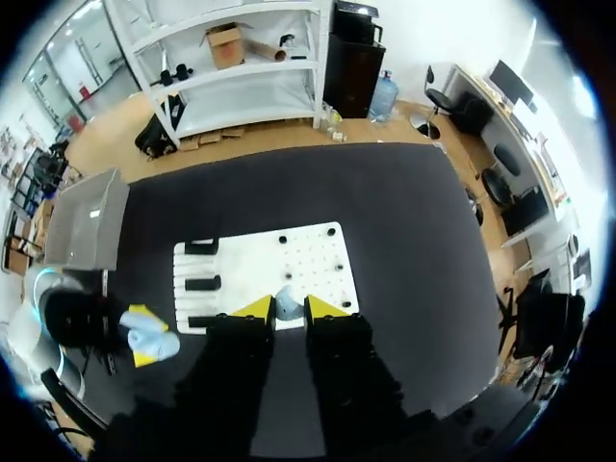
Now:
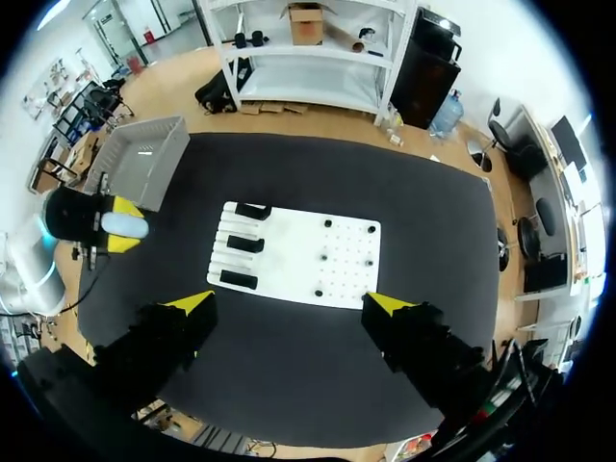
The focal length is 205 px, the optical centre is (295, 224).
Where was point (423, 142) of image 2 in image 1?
[365, 131]
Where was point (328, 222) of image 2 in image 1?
[283, 238]
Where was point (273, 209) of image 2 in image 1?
[221, 240]
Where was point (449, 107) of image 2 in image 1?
[382, 89]
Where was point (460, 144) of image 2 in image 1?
[403, 122]
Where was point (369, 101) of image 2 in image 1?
[303, 106]
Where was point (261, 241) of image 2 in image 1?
[217, 277]
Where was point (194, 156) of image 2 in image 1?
[137, 205]
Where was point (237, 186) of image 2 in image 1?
[184, 226]
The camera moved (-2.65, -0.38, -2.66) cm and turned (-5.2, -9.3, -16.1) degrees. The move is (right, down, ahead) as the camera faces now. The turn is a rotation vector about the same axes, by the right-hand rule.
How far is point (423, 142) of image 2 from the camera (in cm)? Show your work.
Same point in image 1: (365, 131)
Lens distortion: too large to triangulate
Depth ≈ 128.7 cm
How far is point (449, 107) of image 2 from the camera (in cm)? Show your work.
Same point in image 1: (382, 89)
Lens distortion: too large to triangulate
Depth ≈ 101.4 cm
